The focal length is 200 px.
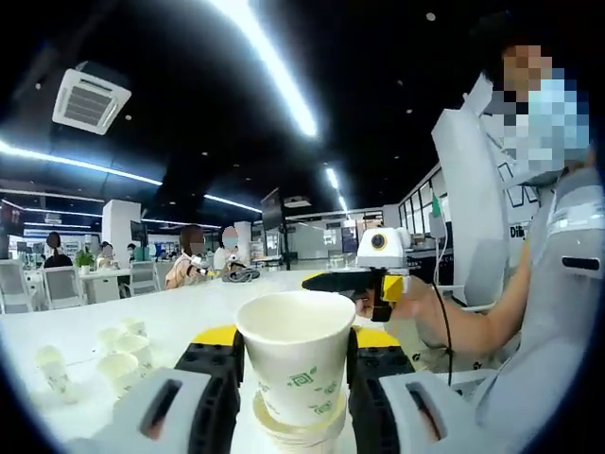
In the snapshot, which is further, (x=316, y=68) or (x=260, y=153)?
(x=260, y=153)

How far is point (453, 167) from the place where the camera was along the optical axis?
194.7cm

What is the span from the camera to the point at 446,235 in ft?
6.808

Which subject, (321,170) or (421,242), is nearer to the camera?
(421,242)

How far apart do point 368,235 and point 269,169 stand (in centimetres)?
393.1

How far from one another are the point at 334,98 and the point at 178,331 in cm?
264.2

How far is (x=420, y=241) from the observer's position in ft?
9.871

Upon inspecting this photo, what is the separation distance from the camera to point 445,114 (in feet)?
5.561

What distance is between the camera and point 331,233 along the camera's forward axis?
605.0cm

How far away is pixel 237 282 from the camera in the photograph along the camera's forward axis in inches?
51.93

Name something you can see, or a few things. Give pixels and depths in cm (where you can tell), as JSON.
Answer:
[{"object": "paper cup", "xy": [294, 364], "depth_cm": 8.3}, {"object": "wall panel", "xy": [519, 227]}]

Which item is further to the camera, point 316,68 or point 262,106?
point 262,106

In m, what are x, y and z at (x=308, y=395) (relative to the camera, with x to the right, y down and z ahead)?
(0.005, 0.092, 0.090)

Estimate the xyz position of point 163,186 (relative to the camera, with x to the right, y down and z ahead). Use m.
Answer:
(-3.138, -1.176, 3.672)

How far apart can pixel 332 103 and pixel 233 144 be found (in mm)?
1617

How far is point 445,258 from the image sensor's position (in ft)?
7.810

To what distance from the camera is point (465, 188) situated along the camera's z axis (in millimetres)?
1749

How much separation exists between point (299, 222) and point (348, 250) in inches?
68.27
